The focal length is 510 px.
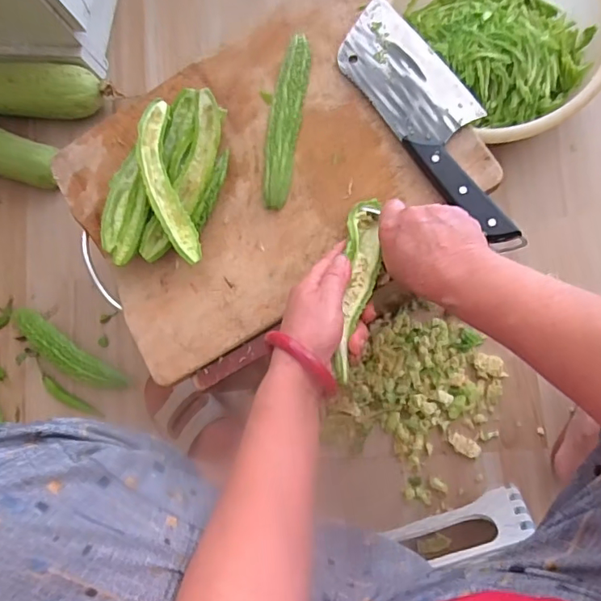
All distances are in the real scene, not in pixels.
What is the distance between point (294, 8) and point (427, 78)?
0.538ft

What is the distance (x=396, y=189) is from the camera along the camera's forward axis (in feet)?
1.602

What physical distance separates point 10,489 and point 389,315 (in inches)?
19.69

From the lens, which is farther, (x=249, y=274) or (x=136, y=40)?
(x=136, y=40)

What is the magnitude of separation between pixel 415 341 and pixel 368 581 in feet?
1.090

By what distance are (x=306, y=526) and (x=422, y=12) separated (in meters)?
0.682

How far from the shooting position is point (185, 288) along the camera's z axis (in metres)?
0.519

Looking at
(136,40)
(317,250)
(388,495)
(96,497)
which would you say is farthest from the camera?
(136,40)

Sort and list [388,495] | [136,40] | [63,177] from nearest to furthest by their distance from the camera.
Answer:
[63,177] → [388,495] → [136,40]

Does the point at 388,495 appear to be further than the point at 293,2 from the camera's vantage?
Yes

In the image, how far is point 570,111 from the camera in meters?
0.615

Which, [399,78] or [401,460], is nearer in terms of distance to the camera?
[399,78]

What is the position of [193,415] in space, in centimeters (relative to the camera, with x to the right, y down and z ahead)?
(-14.5, 15.6, 68.6)

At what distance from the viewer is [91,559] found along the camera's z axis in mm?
318

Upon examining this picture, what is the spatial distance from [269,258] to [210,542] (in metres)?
0.266

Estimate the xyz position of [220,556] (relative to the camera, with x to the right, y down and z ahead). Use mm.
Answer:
(-51, 166, 328)

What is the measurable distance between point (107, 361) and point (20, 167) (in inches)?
14.11

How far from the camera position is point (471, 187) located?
1.504ft

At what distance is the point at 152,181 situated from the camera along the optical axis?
1.597ft

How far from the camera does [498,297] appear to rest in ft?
1.140

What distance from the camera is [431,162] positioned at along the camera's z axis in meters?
0.470

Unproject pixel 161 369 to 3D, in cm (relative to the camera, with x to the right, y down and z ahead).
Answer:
(-14.0, 7.0, 51.1)

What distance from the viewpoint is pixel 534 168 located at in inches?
27.94
